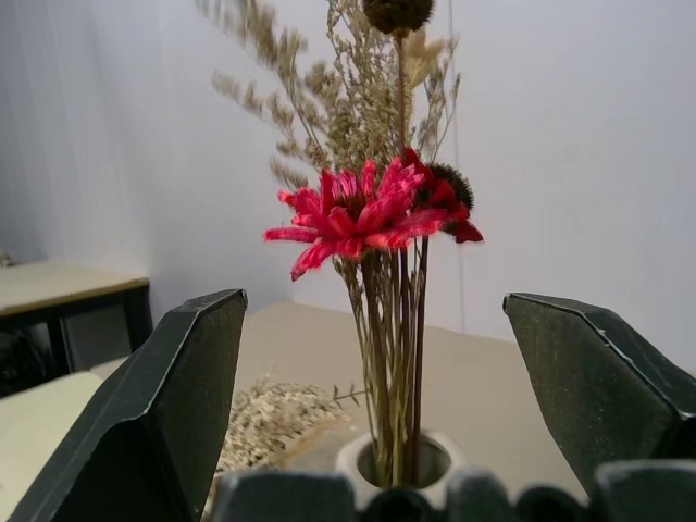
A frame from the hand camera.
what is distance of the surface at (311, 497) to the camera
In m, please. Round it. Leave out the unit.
0.04
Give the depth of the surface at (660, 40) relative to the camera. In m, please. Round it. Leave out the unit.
0.43
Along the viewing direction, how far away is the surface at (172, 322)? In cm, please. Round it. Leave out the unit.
7
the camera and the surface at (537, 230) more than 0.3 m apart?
Yes
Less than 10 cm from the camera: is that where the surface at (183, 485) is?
Yes
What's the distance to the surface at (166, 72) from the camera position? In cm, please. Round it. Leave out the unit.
89
